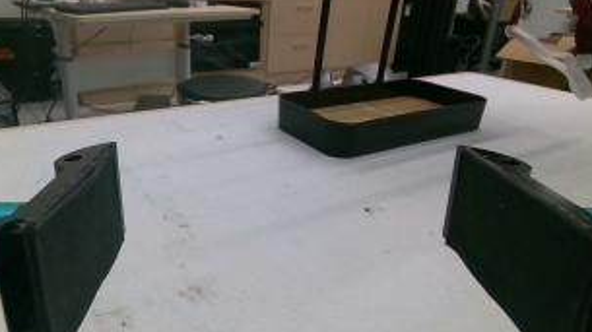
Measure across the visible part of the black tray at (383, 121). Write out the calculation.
True span ≈ 19.9 cm
Edges: (280, 128), (483, 107)
Span in pixels = √((483 - 280)² + (128 - 107)²) = 204 px
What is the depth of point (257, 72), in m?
2.985
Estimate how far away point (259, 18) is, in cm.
285.9
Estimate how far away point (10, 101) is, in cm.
148.8
